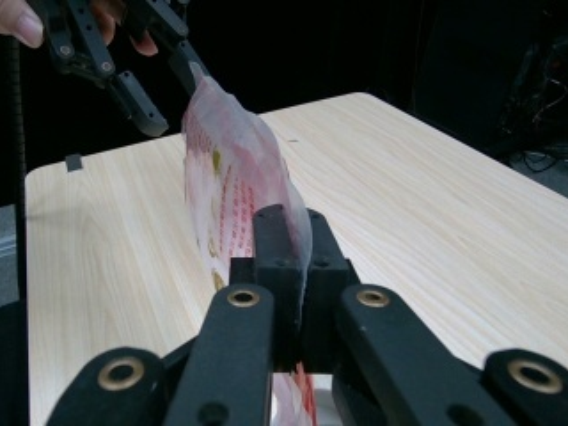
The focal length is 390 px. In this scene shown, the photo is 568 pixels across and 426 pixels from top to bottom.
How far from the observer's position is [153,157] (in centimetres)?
55.6

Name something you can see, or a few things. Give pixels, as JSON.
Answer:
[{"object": "pouch", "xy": [231, 190]}]

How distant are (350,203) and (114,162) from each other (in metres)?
0.34

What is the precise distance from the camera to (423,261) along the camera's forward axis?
403 mm

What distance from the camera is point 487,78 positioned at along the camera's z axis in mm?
1439

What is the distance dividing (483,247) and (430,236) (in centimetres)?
5.3

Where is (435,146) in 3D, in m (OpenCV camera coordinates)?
(0.222, -0.098, 0.589)

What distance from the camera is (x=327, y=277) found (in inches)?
3.18

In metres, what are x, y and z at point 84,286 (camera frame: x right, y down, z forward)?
(-0.197, 0.073, 0.363)

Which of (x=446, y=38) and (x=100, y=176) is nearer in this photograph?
(x=100, y=176)

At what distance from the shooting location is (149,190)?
0.49 metres

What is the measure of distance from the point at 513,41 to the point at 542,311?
1.30 m

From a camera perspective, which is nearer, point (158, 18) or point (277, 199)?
point (277, 199)

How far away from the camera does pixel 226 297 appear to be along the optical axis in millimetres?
71

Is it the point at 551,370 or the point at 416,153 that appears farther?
the point at 416,153

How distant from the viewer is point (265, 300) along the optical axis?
0.07 metres

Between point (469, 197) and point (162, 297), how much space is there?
37.8 centimetres

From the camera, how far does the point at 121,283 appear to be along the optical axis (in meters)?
0.37
